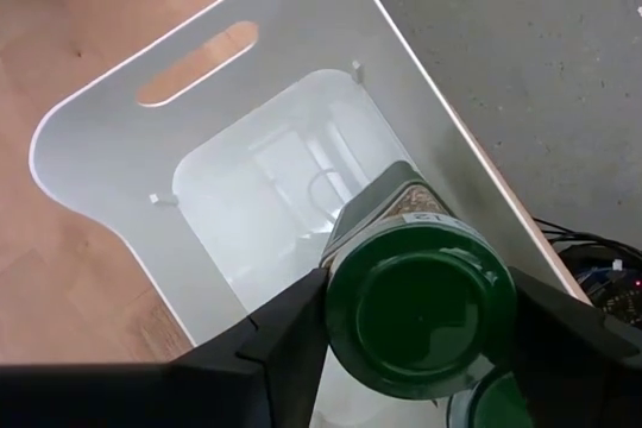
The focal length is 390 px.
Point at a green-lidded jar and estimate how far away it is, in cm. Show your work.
Location: (420, 306)
Endpoints: (337, 360), (480, 235)
Apparent size = √((480 - 337)² + (360 - 235)²) = 190 px
Actual size ≈ 4.3 cm
Depth = focal length × actual size / apparent size = 390 × 4.3 / 190 = 8.8 cm
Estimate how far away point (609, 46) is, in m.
1.054
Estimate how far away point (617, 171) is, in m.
1.045
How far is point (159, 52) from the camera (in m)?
0.147
